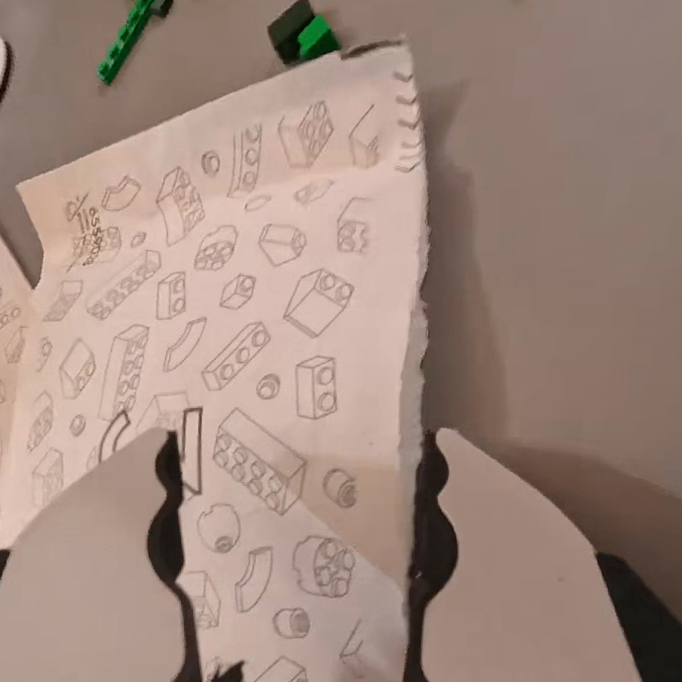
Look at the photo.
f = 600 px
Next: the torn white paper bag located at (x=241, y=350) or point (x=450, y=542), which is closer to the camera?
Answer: Point (x=450, y=542)
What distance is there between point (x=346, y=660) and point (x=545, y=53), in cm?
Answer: 16.3cm
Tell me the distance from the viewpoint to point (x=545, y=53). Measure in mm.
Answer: 180mm
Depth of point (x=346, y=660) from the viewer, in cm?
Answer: 13.0cm
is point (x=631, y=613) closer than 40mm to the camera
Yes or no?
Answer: No
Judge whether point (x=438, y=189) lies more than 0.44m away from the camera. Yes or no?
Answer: No
